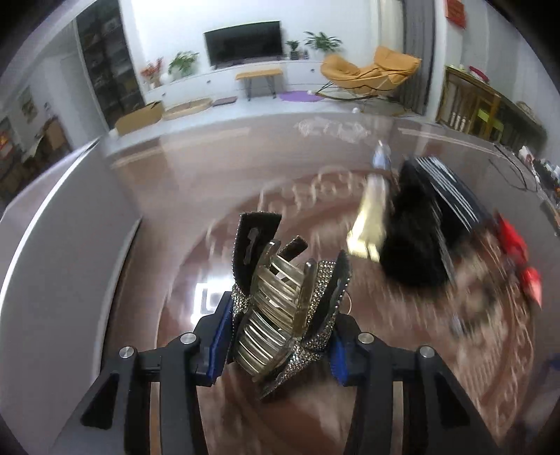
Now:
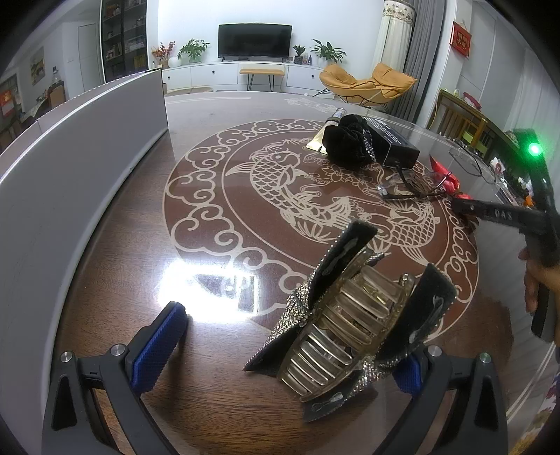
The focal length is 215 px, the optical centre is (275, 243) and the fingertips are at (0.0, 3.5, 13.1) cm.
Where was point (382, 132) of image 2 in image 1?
[449, 194]
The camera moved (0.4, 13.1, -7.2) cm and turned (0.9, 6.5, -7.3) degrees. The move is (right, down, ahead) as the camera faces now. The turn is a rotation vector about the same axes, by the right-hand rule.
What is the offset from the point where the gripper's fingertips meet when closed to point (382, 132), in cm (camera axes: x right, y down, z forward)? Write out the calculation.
Same point in image 1: (449, 194)
Lens distortion: too large to triangulate
Depth by eye ≈ 23.8 cm
Right of the camera ≈ 14.6 cm
Down from the camera ≈ -15.1 cm
From the fingertips = (right, down, depth) - fingertips = (14.6, -15.1, 23.8) - (0.0, 3.5, 13.1) = (14.6, -18.6, 10.7) cm
Is that point where the fingertips would close? no
